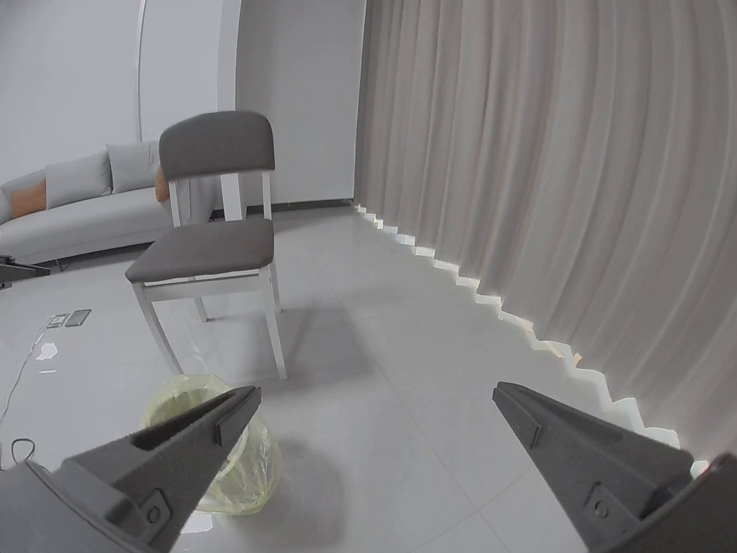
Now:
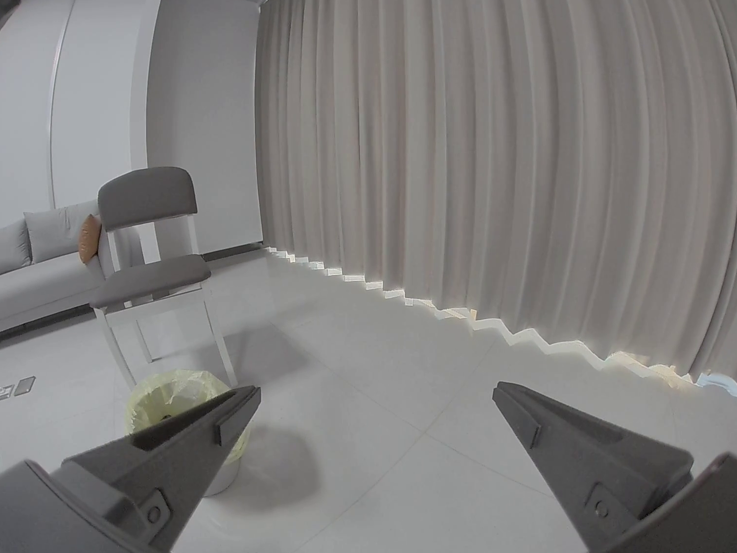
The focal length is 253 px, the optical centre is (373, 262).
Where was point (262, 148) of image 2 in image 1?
[365, 99]
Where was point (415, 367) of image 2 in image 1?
[493, 415]
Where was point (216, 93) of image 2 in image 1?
[319, 34]
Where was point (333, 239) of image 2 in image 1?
[431, 215]
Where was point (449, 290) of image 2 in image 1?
[557, 321]
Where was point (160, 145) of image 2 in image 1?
[252, 85]
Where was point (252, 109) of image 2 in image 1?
[358, 55]
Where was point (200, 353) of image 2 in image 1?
[258, 325]
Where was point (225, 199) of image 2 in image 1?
[319, 149]
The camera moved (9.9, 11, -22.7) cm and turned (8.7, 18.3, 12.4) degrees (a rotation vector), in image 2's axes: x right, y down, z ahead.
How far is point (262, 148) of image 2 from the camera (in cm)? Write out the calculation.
Same point in image 1: (365, 99)
Lens distortion: too large to triangulate
Depth ≈ 237.7 cm
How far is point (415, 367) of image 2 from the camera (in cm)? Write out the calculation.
Same point in image 1: (493, 415)
Lens distortion: too large to triangulate
Depth ≈ 92.5 cm
